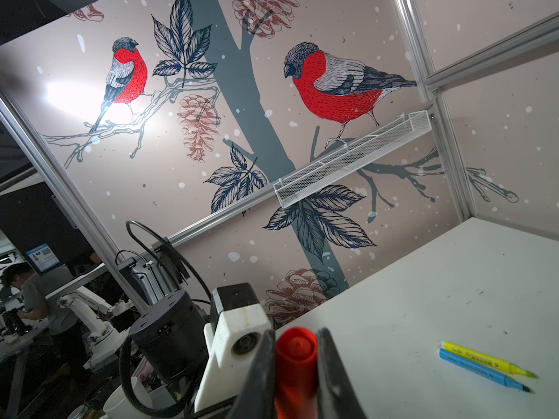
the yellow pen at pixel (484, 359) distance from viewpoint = 36.8 cm
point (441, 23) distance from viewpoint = 56.3 cm
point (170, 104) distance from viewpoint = 65.5 cm
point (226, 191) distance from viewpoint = 70.7 cm
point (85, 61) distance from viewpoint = 62.1 cm
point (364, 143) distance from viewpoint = 64.9 cm
